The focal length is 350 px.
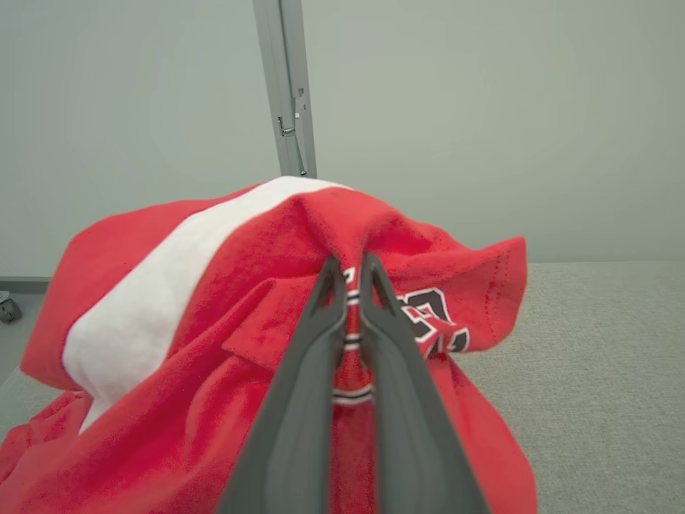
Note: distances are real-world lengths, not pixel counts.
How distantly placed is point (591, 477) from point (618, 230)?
50.6 cm

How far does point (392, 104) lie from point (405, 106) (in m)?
0.020

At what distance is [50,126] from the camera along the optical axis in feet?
1.682

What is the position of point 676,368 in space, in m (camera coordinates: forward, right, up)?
(0.267, 0.264, -0.088)

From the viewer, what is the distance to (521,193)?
22.13 inches

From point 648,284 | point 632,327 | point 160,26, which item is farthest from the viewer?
point 160,26

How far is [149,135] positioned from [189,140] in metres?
0.061

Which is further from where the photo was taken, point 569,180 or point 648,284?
point 569,180

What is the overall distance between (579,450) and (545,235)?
17.76 inches

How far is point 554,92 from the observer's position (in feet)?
1.540

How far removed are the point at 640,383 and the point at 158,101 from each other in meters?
0.644

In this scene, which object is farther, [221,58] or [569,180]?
[569,180]

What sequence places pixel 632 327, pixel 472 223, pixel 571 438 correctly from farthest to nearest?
pixel 472 223 > pixel 632 327 > pixel 571 438

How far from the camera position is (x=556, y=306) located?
0.326 metres

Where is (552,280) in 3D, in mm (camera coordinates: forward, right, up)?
(358, 217, -24)

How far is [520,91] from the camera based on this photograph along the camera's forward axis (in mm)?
476

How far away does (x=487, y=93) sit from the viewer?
485 mm

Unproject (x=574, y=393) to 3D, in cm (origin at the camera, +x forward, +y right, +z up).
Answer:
(25.5, 17.0, -10.1)

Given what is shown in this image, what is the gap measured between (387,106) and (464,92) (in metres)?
0.109

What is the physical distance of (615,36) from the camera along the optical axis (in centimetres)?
41.9

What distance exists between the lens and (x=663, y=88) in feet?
1.463

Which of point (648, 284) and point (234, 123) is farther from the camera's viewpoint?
point (234, 123)

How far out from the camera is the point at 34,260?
2.269 ft
